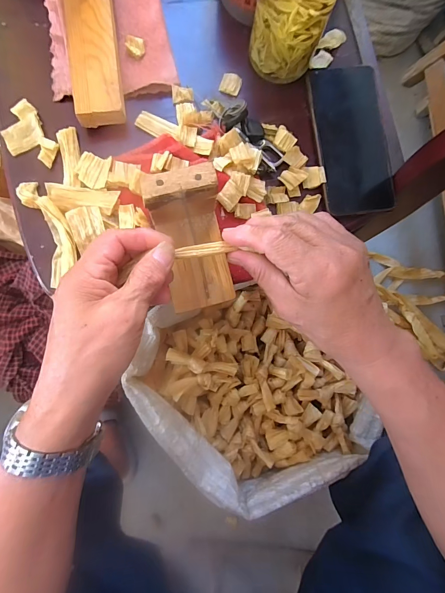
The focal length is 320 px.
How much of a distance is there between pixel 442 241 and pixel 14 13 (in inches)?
35.39

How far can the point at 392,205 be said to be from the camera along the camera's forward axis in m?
0.336

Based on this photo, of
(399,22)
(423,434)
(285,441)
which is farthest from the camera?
(399,22)

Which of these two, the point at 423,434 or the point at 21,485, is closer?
the point at 21,485

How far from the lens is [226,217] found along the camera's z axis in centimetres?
32.5

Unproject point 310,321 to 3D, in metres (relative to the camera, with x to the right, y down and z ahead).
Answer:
(0.064, 0.018, 0.231)

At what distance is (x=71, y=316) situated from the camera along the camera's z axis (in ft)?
0.670

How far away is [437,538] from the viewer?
25.9 centimetres

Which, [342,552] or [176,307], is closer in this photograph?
[176,307]

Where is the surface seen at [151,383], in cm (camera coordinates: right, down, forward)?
(-8.4, 10.3, 37.7)

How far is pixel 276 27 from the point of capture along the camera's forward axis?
296mm

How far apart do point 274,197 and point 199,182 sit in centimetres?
11.1

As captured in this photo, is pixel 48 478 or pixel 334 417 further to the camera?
pixel 334 417

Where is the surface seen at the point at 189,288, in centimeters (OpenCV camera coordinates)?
(-3.1, -0.8, 30.3)

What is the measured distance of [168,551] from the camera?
68.6cm

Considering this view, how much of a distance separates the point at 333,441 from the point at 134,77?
0.487 meters

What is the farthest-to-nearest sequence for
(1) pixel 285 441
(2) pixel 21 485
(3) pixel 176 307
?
(1) pixel 285 441 > (3) pixel 176 307 > (2) pixel 21 485

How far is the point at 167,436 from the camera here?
0.342 metres

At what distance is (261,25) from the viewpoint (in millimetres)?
302

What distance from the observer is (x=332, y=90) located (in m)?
0.347

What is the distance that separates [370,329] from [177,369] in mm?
216

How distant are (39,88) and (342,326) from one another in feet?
1.251

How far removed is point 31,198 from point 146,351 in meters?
0.192
